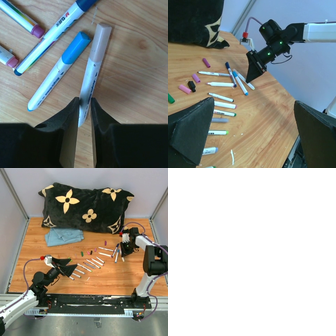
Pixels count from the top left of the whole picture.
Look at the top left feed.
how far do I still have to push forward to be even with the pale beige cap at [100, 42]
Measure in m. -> The approach depth from the fingertips to the pale beige cap at [100, 42] is about 0.015 m.
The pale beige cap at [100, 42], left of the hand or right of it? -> From the hand's current position, the pale beige cap at [100, 42] is to the right.
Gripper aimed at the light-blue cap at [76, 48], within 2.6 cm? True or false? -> False
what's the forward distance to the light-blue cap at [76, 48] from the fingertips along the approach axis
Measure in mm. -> Only counting the approach direction, the light-blue cap at [76, 48] is forward of the fingertip plane by 17 mm.
